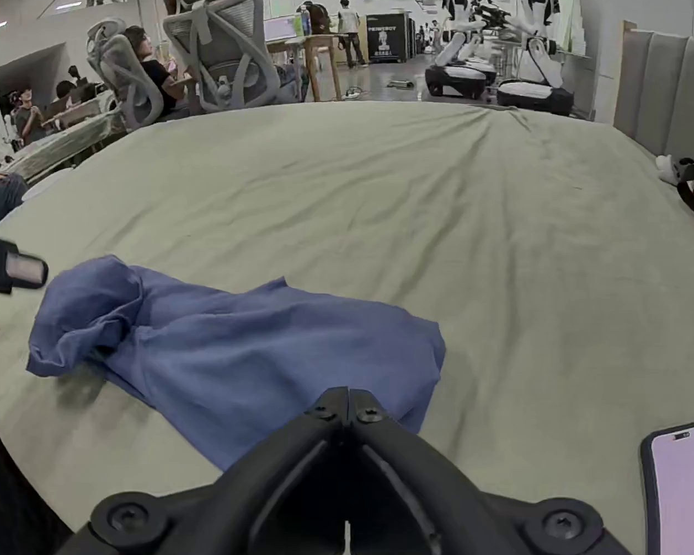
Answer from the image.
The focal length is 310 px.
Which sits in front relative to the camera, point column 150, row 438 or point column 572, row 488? point column 572, row 488
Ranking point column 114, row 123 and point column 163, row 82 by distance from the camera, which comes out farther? point column 114, row 123
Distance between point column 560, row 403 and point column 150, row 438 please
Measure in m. 0.30 metres
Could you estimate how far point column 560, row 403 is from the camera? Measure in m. 0.19 metres
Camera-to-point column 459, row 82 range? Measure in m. 2.92 metres
